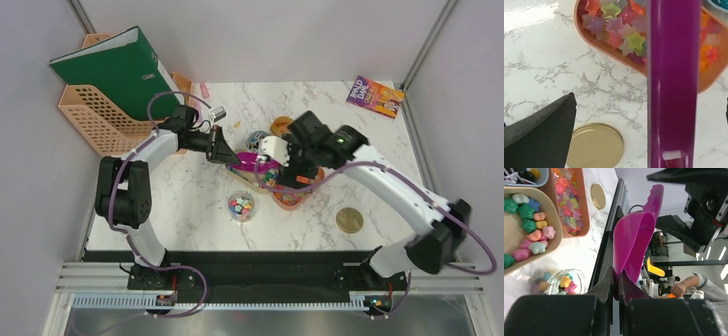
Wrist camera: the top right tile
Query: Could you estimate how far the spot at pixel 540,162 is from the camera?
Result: roughly 11.0 cm
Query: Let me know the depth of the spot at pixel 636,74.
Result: roughly 35.8 cm
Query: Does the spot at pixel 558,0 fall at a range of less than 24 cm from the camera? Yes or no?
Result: no
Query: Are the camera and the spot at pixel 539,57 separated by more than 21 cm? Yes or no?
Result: yes
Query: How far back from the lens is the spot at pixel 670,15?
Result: roughly 9.7 cm
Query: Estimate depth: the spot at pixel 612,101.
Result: roughly 37.3 cm
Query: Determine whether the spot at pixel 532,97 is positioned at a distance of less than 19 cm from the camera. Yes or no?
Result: no
